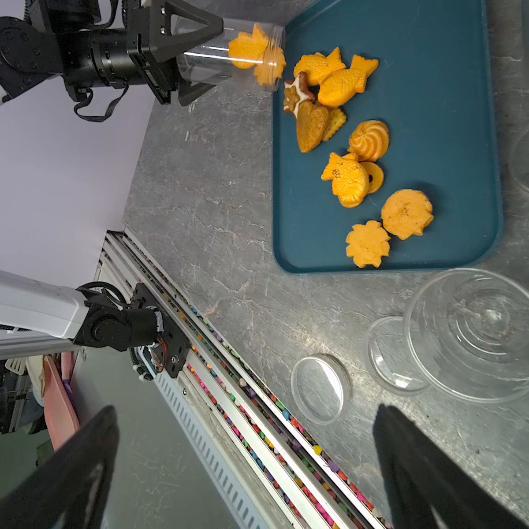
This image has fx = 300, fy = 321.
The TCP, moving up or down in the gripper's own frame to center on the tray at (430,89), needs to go 9.5 centimetres up.
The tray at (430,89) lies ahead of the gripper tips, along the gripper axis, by 25.1 centimetres.
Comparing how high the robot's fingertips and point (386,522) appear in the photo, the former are higher.
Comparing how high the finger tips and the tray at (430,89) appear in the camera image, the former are lower.
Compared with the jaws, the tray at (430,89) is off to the right.
